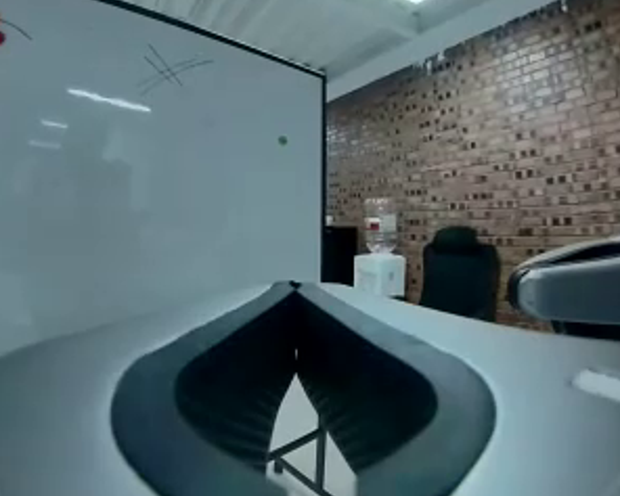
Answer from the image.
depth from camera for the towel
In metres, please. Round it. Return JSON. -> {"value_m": null}
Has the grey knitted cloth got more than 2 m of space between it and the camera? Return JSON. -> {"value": null}
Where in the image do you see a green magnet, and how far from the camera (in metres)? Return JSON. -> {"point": [281, 141], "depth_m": 0.94}
